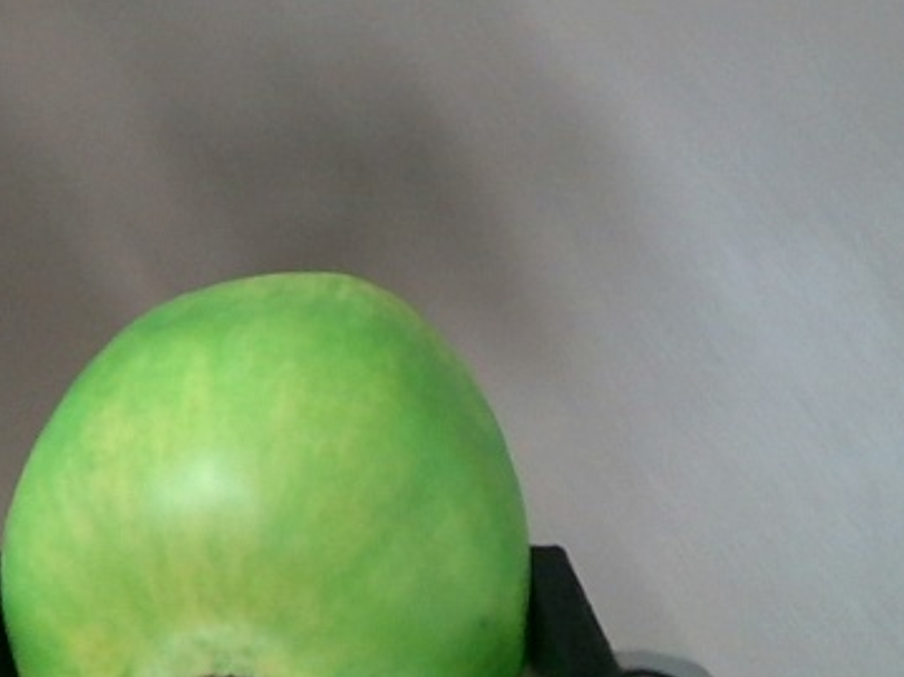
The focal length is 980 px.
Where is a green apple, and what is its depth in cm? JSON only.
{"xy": [265, 559], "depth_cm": 11.4}
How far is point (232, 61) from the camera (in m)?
0.303
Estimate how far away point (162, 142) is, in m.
0.310
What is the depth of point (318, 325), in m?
0.133
